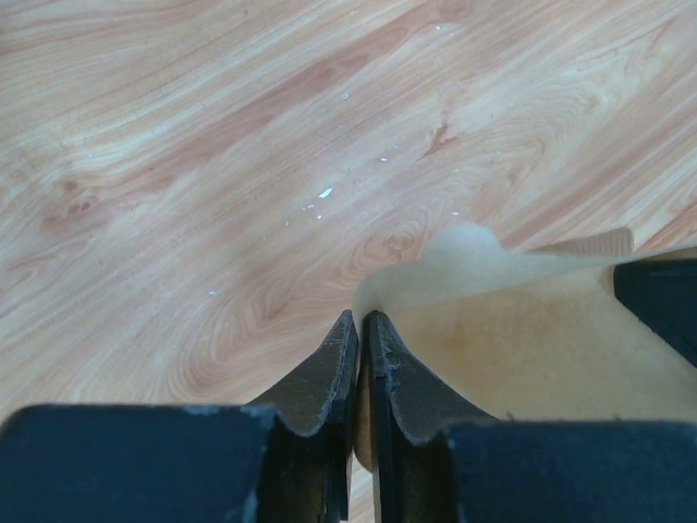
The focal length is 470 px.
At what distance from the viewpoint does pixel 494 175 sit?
28.4 centimetres

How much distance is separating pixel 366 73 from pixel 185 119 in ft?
0.326

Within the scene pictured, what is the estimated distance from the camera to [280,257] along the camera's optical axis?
258 mm

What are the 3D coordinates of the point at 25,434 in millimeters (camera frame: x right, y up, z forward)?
(-22, -12, 33)

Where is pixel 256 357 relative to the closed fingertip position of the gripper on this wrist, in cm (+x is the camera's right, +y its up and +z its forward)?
(-5.4, -3.4, 10.9)

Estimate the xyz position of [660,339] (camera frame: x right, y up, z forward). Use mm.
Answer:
(102, -26, 149)

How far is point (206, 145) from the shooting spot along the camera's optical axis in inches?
9.62

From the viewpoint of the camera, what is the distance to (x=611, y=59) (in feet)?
0.973

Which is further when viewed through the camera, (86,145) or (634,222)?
(634,222)

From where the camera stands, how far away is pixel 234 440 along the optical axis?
0.106 ft

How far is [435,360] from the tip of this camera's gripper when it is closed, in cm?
2.7

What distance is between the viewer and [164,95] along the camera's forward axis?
0.781 ft

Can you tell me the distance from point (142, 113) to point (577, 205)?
261 millimetres

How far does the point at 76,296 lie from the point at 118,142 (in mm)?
79

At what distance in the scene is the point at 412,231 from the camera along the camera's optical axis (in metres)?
0.274

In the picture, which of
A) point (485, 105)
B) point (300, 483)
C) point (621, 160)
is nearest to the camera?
point (300, 483)

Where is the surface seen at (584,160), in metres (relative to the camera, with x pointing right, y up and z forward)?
(0.152, 0.065, 0.297)

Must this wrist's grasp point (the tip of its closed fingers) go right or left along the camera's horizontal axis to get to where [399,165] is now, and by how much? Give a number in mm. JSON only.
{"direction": "right", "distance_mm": 25}

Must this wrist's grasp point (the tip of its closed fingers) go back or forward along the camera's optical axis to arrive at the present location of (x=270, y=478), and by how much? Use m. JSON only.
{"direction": "back", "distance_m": 0.113}

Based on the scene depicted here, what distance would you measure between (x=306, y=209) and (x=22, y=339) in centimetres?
15.3

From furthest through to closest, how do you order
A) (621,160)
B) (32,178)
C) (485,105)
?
1. (621,160)
2. (485,105)
3. (32,178)

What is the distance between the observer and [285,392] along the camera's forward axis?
8.4 cm

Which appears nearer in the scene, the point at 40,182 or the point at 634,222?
the point at 40,182

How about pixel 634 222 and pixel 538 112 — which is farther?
pixel 634 222

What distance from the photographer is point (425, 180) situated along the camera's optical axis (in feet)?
0.897

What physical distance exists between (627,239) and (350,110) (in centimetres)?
20.5

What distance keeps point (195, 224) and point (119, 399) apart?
9.8cm
